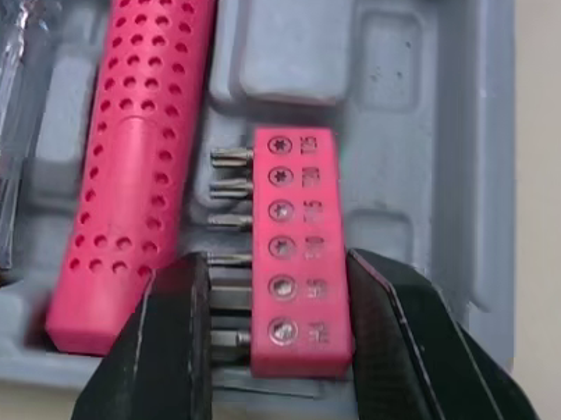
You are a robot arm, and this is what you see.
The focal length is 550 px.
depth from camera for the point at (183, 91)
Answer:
Around 109 millimeters.
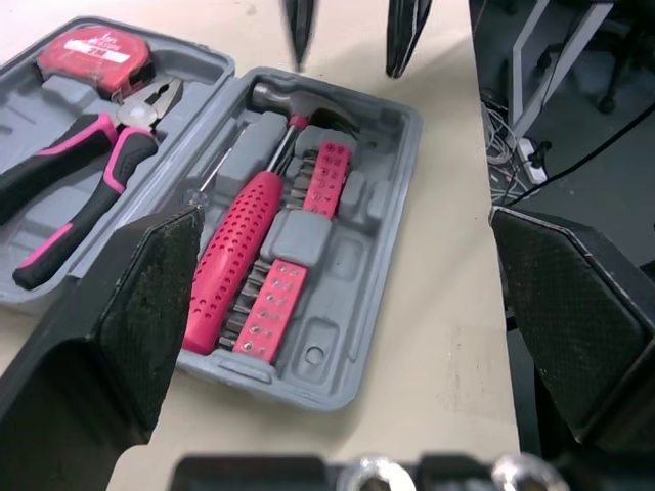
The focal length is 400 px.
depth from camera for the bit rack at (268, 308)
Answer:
Around 170 millimeters.
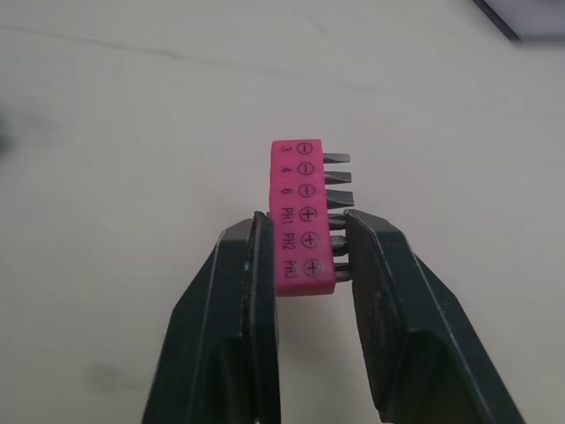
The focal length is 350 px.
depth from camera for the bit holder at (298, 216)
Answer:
Around 96 millimeters.
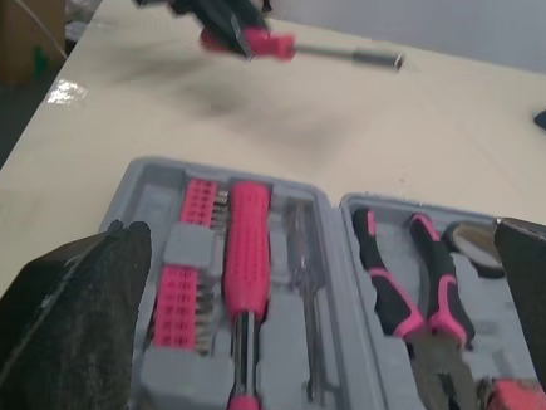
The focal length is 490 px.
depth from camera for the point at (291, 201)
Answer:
Around 299 millimeters.
